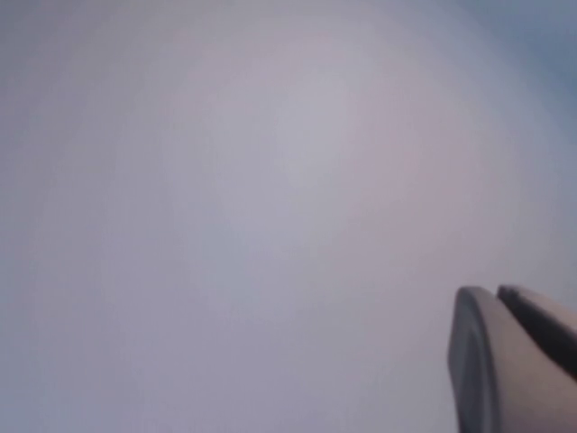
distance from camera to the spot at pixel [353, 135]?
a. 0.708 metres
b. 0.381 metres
a
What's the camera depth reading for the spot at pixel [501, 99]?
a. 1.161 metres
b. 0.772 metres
b
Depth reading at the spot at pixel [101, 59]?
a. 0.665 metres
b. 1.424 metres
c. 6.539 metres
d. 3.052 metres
a
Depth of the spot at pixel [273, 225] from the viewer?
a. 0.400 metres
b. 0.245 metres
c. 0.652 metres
c
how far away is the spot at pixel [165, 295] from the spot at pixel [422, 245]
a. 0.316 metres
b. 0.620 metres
a
